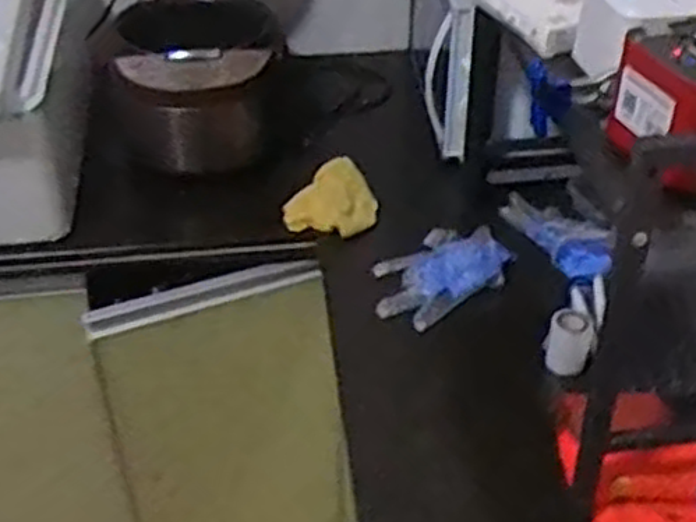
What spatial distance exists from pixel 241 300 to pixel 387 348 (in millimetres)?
307

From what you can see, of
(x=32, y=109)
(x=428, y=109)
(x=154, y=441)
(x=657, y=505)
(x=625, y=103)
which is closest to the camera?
(x=625, y=103)

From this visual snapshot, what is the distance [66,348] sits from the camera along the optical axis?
137.7 cm

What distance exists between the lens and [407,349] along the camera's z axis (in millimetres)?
1102

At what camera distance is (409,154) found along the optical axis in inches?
52.34

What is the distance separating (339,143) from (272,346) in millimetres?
337

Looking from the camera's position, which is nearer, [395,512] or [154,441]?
[395,512]

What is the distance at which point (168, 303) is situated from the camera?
51.53 inches

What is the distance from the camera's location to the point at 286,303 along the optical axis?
1.357 metres

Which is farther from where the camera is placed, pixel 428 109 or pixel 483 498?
pixel 428 109

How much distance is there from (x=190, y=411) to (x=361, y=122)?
53.5cm

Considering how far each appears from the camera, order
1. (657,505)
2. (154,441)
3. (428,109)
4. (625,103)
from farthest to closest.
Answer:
(154,441) → (428,109) → (657,505) → (625,103)

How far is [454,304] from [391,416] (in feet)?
0.595

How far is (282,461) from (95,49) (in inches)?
29.09

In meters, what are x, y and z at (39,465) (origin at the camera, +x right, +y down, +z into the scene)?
(-0.501, 0.334, 1.554)

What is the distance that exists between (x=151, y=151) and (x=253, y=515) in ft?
2.196

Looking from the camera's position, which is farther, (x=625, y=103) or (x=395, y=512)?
(x=395, y=512)

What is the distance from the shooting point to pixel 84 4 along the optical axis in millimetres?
1514

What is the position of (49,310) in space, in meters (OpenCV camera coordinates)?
(-0.419, 0.070, 1.341)

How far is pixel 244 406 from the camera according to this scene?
148.7cm

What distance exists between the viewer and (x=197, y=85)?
51.56 inches

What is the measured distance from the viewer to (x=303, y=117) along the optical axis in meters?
1.405

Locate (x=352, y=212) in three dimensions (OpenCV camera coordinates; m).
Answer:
(0.007, -0.068, 1.298)
